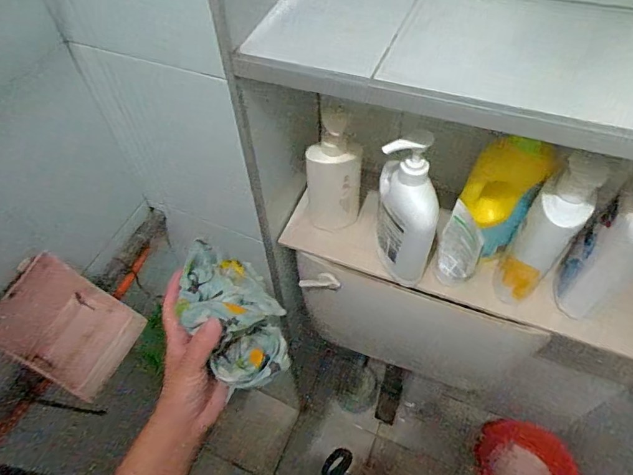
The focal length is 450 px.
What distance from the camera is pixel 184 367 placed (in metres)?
0.375

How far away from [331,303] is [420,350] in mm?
306

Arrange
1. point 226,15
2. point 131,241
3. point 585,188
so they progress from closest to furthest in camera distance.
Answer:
point 226,15 < point 585,188 < point 131,241

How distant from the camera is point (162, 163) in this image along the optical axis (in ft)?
2.652

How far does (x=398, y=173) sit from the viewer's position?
1.892 ft

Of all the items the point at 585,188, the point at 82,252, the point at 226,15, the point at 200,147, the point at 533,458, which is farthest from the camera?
the point at 533,458

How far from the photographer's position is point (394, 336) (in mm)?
1327

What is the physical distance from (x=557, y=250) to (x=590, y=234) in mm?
68

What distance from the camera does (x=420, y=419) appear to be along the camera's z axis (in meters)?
1.379

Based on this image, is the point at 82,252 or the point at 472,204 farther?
the point at 82,252

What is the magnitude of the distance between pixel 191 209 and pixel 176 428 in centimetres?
56.5

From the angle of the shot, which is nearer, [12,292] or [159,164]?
[12,292]

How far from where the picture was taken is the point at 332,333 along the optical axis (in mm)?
1274

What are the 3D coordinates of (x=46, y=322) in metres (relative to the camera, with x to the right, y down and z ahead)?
(-0.401, 0.126, 0.652)

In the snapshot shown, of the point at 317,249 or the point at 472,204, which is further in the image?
the point at 317,249

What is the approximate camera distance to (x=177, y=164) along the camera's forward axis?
0.831 meters

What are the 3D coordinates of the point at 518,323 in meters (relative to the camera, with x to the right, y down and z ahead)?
(0.301, 0.128, 0.677)

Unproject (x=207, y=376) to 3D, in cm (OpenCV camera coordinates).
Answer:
(-9.7, 12.3, 39.3)

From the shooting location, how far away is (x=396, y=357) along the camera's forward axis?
1324 mm

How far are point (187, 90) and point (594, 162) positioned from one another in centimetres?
64.0

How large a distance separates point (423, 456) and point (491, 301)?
2.932ft

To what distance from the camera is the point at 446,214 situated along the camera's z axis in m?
0.647

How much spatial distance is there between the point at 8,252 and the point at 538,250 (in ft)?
2.207
